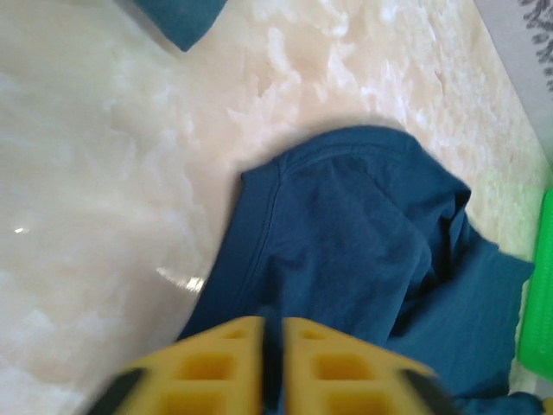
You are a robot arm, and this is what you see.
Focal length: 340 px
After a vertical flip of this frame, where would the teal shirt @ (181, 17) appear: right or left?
left
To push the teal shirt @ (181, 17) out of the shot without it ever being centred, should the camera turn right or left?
right
